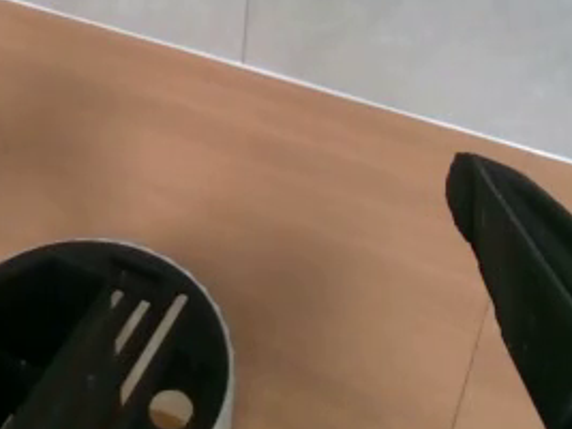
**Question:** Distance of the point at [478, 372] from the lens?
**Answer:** ~60.2 centimeters.

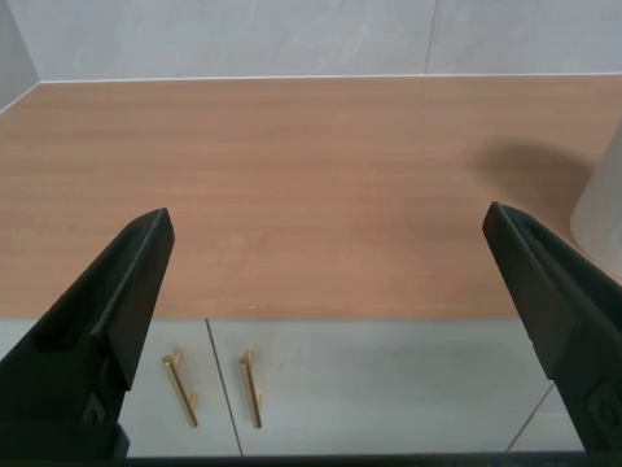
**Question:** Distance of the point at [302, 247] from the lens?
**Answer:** ~45.0 centimeters.

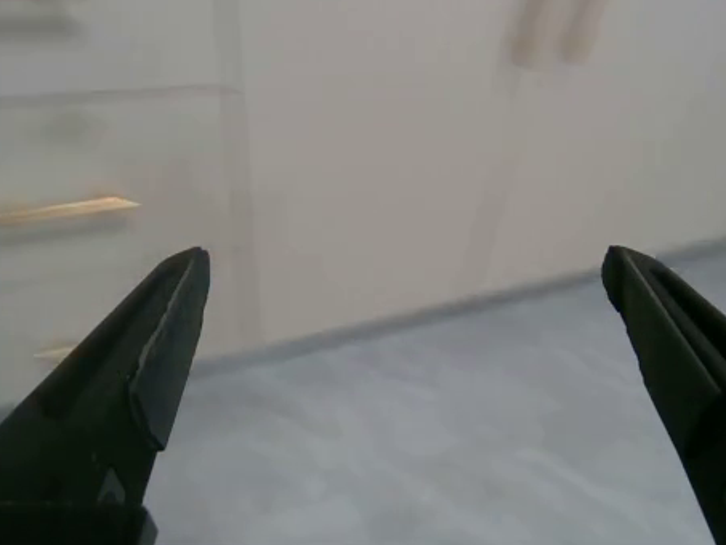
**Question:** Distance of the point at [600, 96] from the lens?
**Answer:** ~86.0 centimeters.

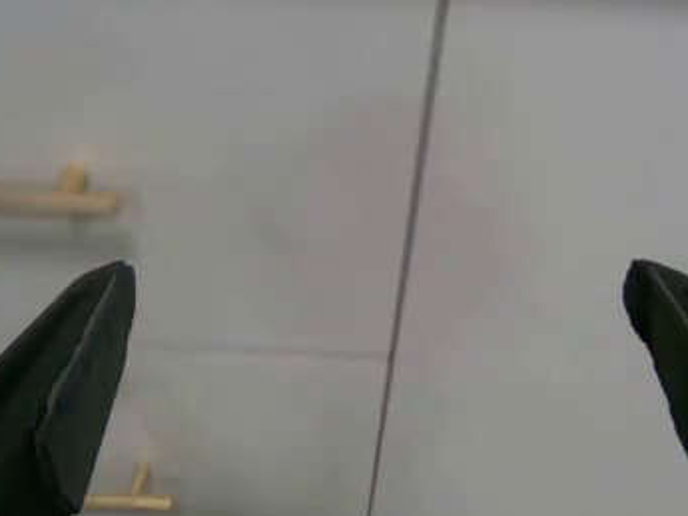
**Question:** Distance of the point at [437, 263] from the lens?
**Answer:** ~34.5 centimeters.

